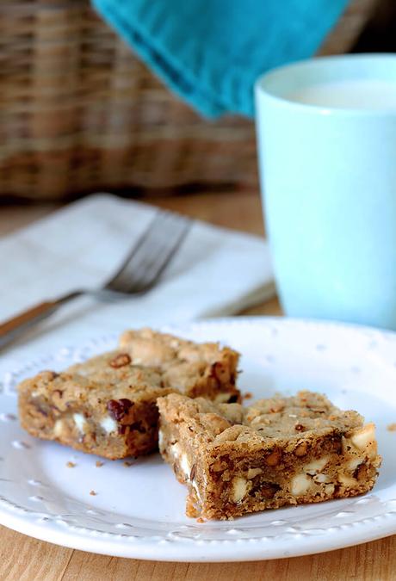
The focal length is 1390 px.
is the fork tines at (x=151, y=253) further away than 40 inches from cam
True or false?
False.
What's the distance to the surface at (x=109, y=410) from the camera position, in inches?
16.4
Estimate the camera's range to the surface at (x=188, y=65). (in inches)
22.3
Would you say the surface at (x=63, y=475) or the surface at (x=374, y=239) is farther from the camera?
surface at (x=374, y=239)
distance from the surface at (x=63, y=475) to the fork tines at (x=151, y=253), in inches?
6.9
